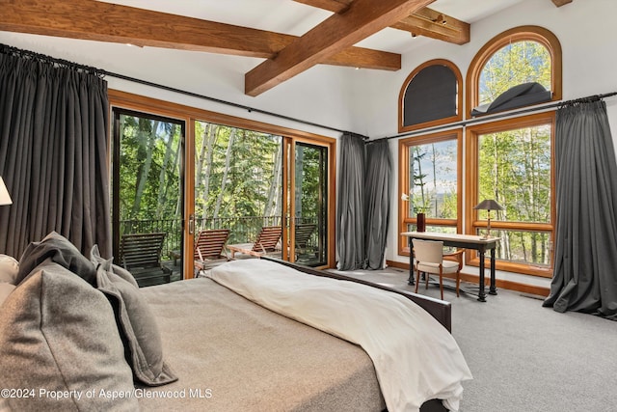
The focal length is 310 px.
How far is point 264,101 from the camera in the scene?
14.7ft

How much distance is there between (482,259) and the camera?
3754mm

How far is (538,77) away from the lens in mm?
4094

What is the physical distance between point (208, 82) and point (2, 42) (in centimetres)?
185

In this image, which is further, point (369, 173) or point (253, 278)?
point (369, 173)

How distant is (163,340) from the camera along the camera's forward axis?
1.33 metres

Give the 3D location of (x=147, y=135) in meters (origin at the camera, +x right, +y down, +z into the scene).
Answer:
(-1.82, -0.79, 3.54)

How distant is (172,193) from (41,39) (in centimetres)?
180

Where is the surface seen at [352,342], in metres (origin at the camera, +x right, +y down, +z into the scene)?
(0.18, 0.55, 1.28)

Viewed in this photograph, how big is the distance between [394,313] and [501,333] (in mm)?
2009

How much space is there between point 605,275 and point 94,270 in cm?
445

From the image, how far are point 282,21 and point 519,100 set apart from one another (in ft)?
10.5

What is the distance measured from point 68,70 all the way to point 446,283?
5.08 metres

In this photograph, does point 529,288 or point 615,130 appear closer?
point 615,130

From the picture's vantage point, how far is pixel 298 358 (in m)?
1.17

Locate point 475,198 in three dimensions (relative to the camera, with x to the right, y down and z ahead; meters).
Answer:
(2.47, -0.11, 4.65)

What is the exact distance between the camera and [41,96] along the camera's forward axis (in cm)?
269

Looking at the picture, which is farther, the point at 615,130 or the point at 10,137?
the point at 615,130

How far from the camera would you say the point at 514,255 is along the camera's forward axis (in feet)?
14.3

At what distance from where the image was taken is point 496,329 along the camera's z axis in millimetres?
2889

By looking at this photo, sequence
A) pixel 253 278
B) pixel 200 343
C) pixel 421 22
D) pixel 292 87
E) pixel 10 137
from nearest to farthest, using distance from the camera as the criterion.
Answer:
pixel 200 343
pixel 253 278
pixel 10 137
pixel 421 22
pixel 292 87

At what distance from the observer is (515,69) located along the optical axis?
14.1 ft

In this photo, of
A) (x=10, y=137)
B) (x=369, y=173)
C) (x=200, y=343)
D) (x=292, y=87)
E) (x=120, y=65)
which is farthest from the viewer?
(x=369, y=173)
